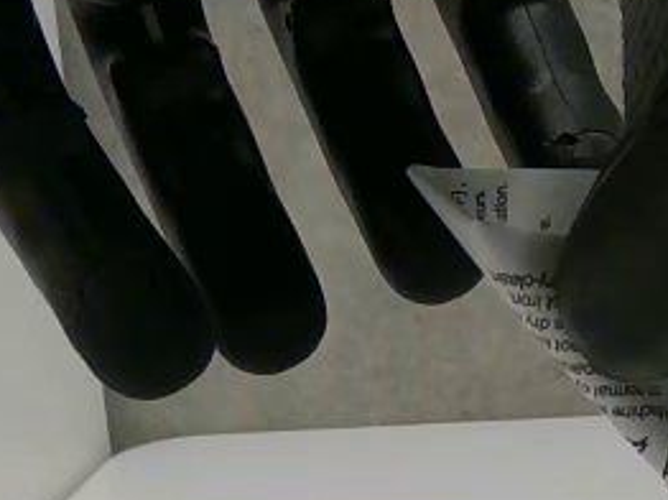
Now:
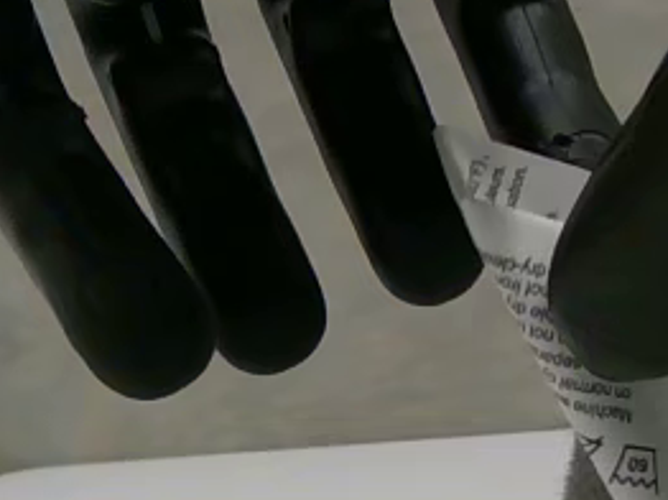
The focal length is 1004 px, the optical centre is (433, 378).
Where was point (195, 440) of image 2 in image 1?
[341, 412]
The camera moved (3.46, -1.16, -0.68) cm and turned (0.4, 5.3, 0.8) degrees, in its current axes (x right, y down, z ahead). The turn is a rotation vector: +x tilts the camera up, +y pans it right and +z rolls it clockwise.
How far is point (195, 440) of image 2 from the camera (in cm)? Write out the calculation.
In image 1: (341, 412)
Lens distortion: small
Without the rotation = (341, 412) rotated by (-0.4, -5.3, -0.8) degrees = (247, 421)
Disparity in x = 247 - 195 = 52 px
Pixels from centre = 247 - 433 = -186 px
Depth = (focal length · move right - pixels from centre · move ahead) / disparity = (1004 · 3.46 - (-186) · (-0.68)) / 52 = (3473.84 - 126.48) / 52 = 3347.36 / 52 = 64.4 cm
